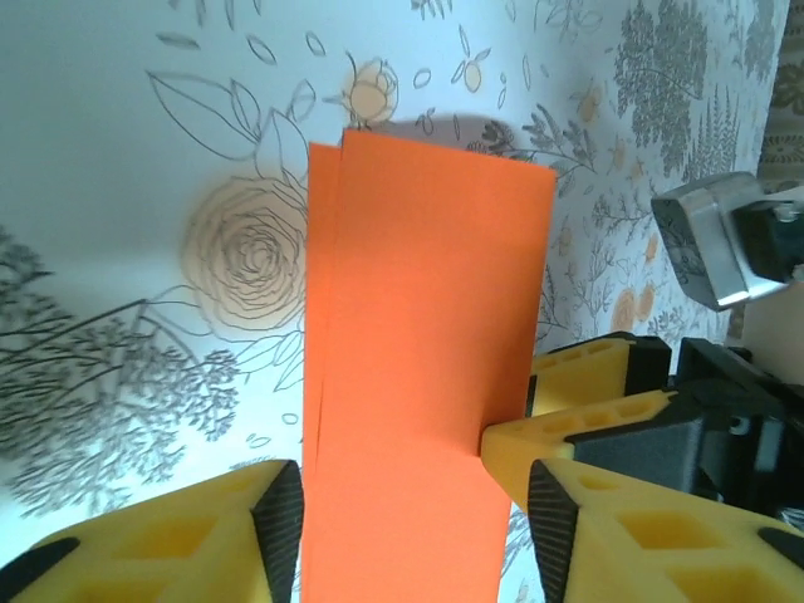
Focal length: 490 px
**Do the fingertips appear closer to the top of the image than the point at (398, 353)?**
no

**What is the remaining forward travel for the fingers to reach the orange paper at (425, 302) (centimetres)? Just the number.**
7.0

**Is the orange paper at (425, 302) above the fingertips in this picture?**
yes

